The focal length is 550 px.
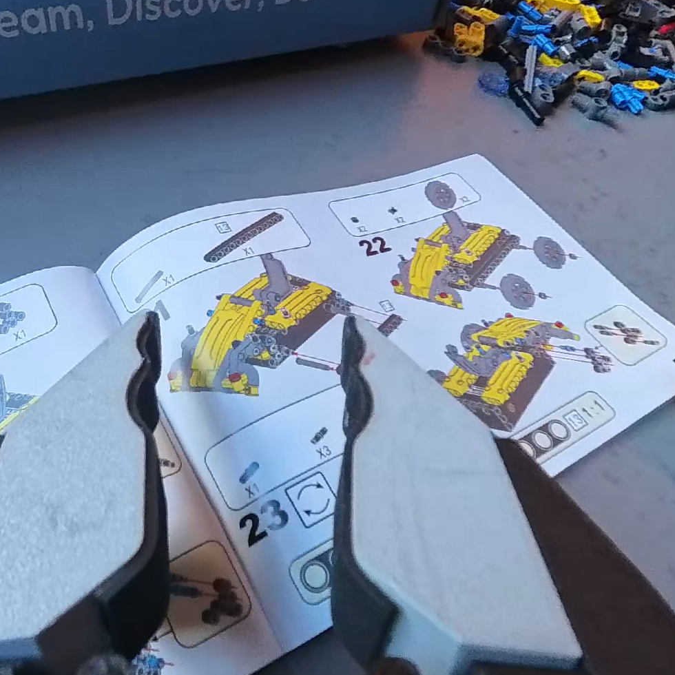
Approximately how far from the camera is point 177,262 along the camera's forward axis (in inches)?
6.84

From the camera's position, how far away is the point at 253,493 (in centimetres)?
14.1

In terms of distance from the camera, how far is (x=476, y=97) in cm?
29.5

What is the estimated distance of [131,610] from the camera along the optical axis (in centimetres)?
6.8

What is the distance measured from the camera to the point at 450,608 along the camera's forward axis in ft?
0.22

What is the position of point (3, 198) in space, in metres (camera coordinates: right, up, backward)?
(-0.119, 0.048, -0.182)

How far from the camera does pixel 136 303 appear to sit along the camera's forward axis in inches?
6.48

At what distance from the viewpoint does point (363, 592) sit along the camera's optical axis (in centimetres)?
6.9

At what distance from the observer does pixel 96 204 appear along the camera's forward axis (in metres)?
0.19

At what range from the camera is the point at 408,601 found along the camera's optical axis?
0.07m
